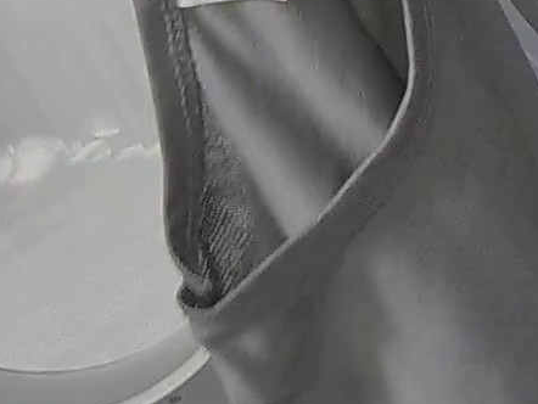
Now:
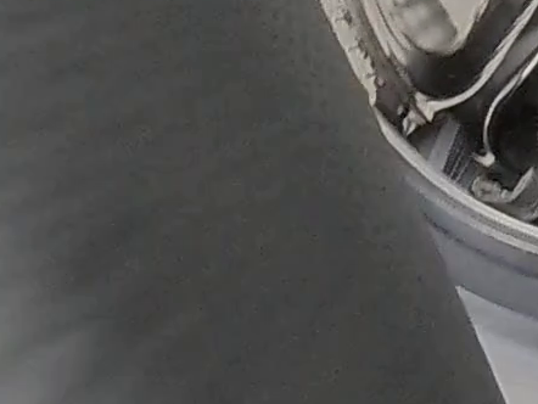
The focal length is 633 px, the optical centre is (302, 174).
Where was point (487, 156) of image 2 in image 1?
out of view
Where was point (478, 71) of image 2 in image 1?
out of view
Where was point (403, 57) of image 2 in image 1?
out of view
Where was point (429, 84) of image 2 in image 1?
out of view
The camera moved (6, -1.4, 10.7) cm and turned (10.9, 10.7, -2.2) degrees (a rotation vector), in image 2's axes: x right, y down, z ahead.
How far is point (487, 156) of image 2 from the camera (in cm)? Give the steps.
Same point in image 1: out of view, so can't triangulate
Depth ≈ 55.7 cm
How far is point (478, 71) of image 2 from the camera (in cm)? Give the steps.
Same point in image 1: out of view, so can't triangulate
Depth ≈ 53.9 cm
